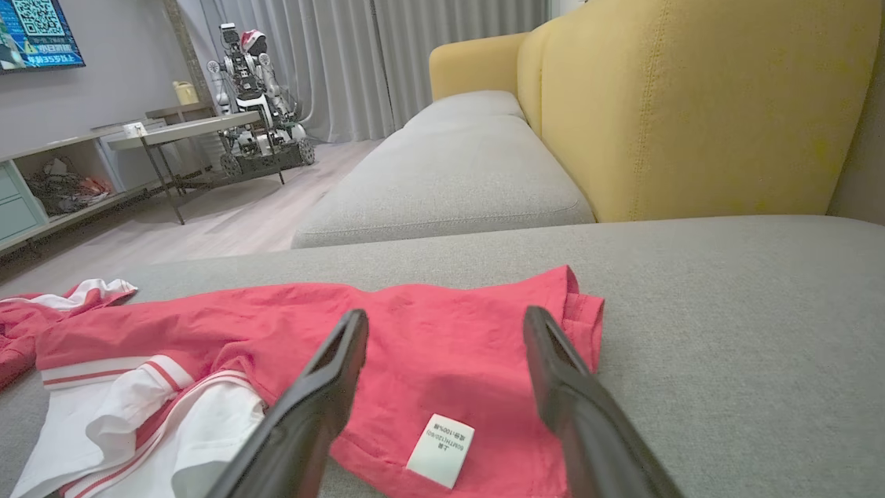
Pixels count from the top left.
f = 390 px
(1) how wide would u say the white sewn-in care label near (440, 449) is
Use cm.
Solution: 2.5 centimetres
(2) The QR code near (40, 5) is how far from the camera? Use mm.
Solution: 2016 millimetres
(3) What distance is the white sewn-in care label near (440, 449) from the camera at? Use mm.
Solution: 200 millimetres
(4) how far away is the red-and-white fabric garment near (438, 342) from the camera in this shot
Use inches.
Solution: 9.7 inches
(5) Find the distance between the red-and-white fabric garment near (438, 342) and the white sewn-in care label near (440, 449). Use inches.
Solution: 2.7 inches
